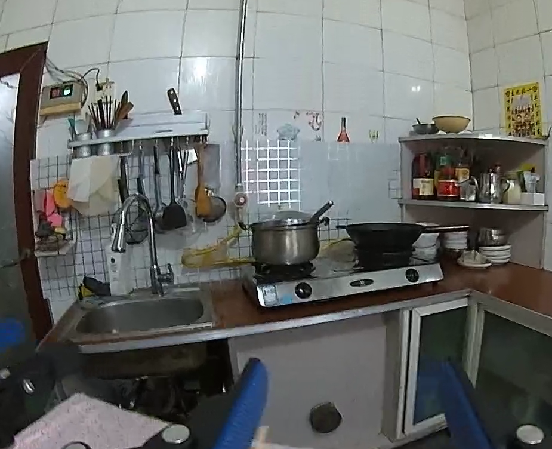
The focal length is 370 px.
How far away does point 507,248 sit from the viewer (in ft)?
5.227

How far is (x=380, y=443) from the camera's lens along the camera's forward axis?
4.187ft

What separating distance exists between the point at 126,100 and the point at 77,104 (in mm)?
221

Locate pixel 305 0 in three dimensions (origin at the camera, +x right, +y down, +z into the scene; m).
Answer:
(0.090, -1.118, 1.591)

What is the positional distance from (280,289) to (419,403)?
756 millimetres

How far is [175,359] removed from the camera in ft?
3.534

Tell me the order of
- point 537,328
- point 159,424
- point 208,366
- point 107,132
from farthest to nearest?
point 107,132 → point 208,366 → point 537,328 → point 159,424

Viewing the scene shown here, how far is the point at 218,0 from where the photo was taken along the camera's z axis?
1489mm

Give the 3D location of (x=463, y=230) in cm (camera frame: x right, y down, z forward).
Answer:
(94.6, 1.4, 169.5)

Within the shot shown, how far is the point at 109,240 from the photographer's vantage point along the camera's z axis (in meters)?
1.470

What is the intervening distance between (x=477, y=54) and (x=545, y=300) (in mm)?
1535

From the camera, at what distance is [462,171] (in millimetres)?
1600

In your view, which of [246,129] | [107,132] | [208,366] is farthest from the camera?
[246,129]

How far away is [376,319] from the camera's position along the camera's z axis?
1.231 metres

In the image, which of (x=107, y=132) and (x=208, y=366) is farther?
(x=107, y=132)

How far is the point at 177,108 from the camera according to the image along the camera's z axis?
1.482m

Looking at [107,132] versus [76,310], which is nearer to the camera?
[76,310]

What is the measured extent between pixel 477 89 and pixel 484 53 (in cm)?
23.7

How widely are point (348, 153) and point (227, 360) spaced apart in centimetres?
110.5

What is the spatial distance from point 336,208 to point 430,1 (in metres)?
1.401

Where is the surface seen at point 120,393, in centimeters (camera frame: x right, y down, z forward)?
(-69.3, 67.5, 134.8)

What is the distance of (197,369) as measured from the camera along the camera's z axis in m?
1.131

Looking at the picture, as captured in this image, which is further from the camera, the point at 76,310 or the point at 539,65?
the point at 539,65
